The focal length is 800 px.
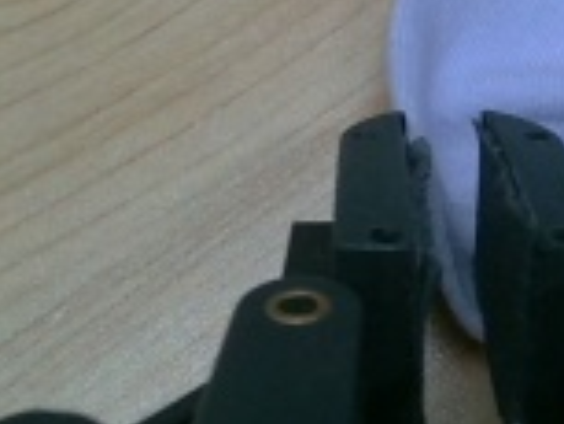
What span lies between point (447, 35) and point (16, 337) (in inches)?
2.79

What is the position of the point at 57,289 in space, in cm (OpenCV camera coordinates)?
(-3.0, 1.0, 11.3)

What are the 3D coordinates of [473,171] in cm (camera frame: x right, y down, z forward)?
(2.4, -0.5, 9.8)

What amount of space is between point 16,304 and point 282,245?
0.036 meters

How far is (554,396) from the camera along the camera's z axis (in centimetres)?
7.5

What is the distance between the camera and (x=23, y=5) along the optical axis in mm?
131

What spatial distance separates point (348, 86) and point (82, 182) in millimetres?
42

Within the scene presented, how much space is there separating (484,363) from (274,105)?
0.165 feet

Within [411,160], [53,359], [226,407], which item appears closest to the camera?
[226,407]

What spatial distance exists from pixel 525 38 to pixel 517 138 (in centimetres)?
2.7

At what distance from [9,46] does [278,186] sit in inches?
1.93

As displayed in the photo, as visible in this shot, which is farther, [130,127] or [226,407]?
[130,127]

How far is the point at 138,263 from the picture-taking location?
0.374 feet

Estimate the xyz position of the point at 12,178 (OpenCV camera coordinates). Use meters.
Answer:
(-0.038, -0.005, 0.120)

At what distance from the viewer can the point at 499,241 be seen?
3.27 inches

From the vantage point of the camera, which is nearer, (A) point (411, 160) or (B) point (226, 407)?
(B) point (226, 407)

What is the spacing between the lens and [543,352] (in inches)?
2.91

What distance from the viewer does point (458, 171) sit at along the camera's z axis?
0.099m

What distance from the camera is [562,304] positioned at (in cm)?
7.2

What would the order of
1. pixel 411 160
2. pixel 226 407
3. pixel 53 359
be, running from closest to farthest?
1. pixel 226 407
2. pixel 411 160
3. pixel 53 359

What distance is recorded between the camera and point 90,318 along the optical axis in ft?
0.365

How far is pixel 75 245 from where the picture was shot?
11.5 centimetres
